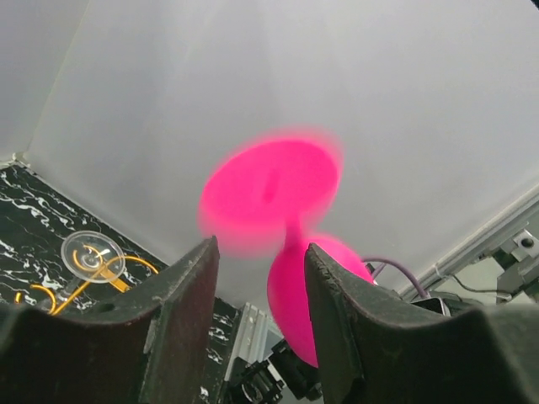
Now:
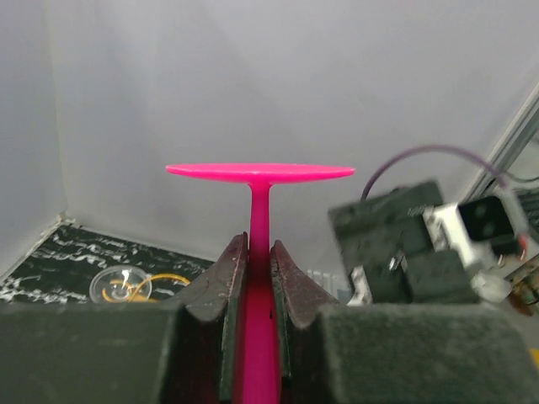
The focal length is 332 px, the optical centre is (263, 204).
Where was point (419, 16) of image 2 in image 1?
[434, 119]
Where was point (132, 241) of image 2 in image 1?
[85, 209]
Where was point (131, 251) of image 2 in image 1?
[81, 219]
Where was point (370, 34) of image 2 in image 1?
[390, 115]
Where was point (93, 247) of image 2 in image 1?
[41, 200]
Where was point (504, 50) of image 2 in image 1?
[485, 174]
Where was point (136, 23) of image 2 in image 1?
[190, 10]
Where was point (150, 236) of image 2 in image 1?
[105, 211]
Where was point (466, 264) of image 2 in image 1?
moved
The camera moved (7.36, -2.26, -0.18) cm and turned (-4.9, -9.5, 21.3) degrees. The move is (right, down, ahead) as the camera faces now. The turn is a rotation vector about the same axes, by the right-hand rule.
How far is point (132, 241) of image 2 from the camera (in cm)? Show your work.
In image 1: (85, 209)
Lens distortion: small
With the camera's turn undone = (85, 209) rotated by (4.9, 9.5, -21.3) degrees = (158, 232)
Shift in x = 158 - 132 = 26 px
Pixels from centre = 158 - 263 = -105 px
Depth = (focal length * move right - pixels from centre * move ahead) / shift = (332 * 7.36 - (-105) * (-0.18)) / 26 = (2443.52 - 18.9) / 26 = 2424.62 / 26 = 93.3 cm
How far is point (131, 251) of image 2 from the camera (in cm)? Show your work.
In image 1: (81, 219)
Lens distortion: small
With the camera's turn undone = (81, 219) rotated by (4.9, 9.5, -21.3) degrees = (158, 242)
Shift in x = 158 - 131 = 27 px
Pixels from centre = 158 - 263 = -105 px
Depth = (focal length * move right - pixels from centre * move ahead) / shift = (332 * 7.36 - (-105) * (-0.18)) / 27 = (2443.52 - 18.9) / 27 = 2424.62 / 27 = 89.8 cm
